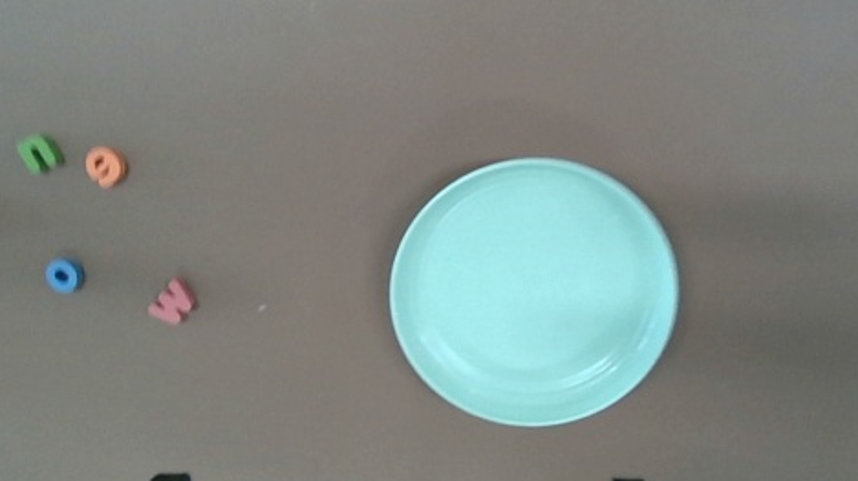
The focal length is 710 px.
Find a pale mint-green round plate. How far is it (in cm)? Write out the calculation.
Pixel: (533, 288)
Edges: (390, 292), (677, 292)
Apparent size = 677 - 390 = 287 px
Real size ≈ 19.9 cm
Distance = focal length × real size / apparent size = 710 × 19.9 / 287 = 49.2 cm
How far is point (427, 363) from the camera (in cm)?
52.2
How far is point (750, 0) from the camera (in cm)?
45.1
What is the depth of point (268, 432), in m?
0.57
